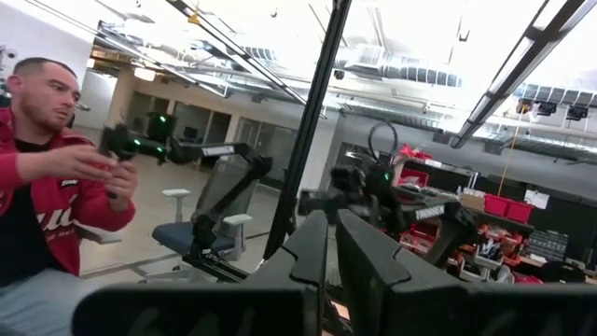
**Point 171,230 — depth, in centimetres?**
218.7 cm

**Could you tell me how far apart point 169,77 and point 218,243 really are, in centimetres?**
412.3 cm

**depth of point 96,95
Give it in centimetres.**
517.1 cm

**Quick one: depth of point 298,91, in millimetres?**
5030 mm

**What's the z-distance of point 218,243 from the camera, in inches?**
83.1 in

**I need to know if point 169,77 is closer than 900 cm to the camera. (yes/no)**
Yes

